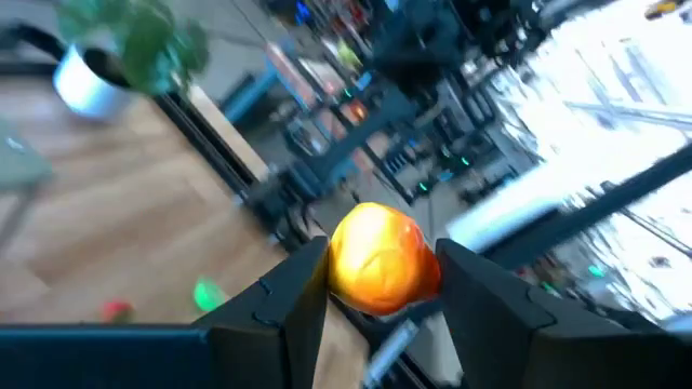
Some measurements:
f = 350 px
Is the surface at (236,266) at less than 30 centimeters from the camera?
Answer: No.
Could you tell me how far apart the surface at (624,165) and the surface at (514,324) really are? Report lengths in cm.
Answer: 435.4 centimeters.
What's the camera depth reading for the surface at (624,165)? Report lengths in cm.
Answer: 344.3 centimeters.
